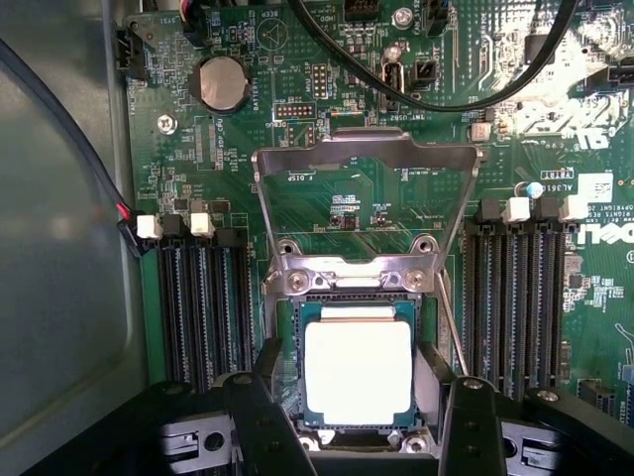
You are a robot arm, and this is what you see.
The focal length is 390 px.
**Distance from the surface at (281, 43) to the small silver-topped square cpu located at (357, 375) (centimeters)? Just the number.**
13.4

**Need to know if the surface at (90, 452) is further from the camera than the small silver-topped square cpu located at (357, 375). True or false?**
false

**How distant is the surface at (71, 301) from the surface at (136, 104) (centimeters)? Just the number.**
8.2

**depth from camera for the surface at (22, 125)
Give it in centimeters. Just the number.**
10.8

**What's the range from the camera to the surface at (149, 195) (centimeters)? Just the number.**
16.1

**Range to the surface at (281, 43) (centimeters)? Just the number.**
15.2

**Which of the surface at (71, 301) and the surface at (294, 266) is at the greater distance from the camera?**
surface at (294, 266)

